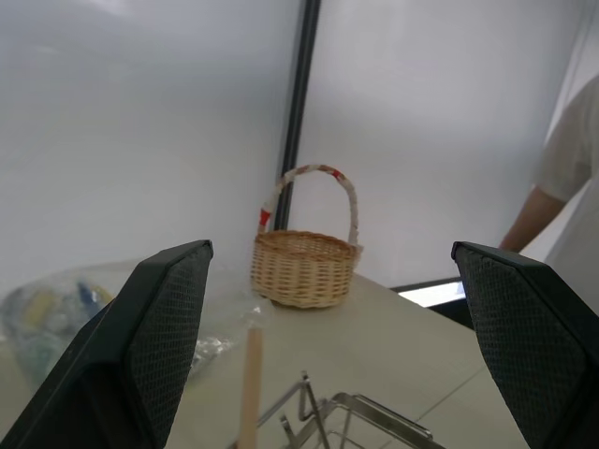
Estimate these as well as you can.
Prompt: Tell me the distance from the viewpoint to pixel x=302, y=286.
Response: 623 millimetres

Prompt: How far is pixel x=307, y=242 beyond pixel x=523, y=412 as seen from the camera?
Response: 719 millimetres

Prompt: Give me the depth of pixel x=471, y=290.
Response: 95 millimetres

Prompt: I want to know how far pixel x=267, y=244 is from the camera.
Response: 652 millimetres

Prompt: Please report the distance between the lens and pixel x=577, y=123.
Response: 785 millimetres

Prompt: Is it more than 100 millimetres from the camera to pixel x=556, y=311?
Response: no

